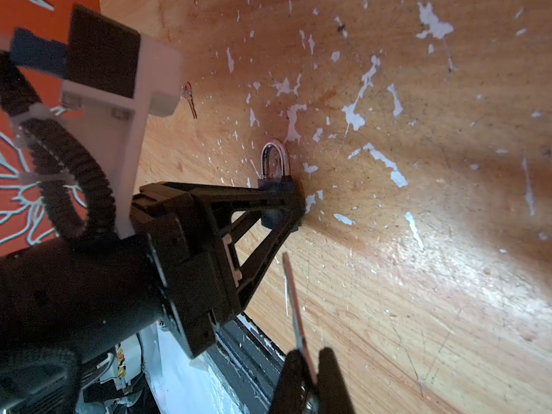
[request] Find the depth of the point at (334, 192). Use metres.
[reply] 0.179 m.
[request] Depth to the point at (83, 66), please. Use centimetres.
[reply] 12.9 cm.
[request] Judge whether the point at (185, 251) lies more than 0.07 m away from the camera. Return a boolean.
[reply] True
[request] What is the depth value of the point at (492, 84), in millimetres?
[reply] 101 mm.
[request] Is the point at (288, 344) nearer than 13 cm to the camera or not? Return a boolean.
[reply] False
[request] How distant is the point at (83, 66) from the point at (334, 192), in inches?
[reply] 5.3 in.
